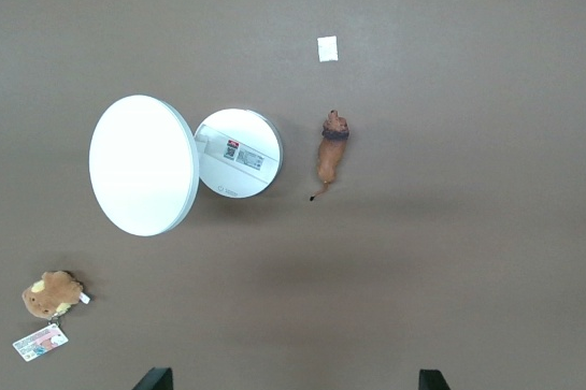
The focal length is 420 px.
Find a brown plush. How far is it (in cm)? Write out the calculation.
Position in the image: (48, 298)
Edge pixels: (32, 313), (72, 277)
Size in pixels = sqrt((72 - 32)^2 + (313 - 277)^2) = 54 px
True size: about 7.5 cm
Depth = focal length * true size / size in pixels = 420 * 7.5 / 54 = 58.3 cm
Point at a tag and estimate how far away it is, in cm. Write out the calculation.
Position in the image: (46, 340)
Edge pixels: (19, 353), (62, 332)
Size in pixels = sqrt((62 - 19)^2 + (353 - 332)^2) = 48 px
True size: about 7.9 cm
Depth = focal length * true size / size in pixels = 420 * 7.9 / 48 = 69.1 cm
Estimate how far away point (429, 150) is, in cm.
57.2
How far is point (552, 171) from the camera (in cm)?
57.5
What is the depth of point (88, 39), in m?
0.544
